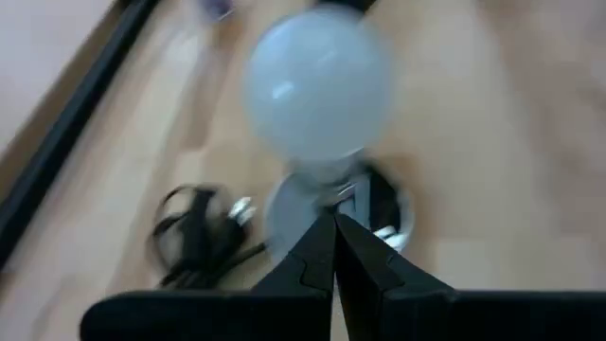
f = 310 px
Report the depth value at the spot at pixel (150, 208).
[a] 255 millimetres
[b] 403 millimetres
a
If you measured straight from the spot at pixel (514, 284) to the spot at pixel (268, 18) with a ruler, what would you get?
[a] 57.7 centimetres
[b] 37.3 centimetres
b
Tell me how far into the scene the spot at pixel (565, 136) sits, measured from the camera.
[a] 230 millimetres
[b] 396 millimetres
a
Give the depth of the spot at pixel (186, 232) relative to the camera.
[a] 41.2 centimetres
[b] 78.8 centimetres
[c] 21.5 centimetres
c
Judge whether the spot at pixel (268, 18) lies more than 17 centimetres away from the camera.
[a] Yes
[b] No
a
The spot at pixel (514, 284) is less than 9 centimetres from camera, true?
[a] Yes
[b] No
b
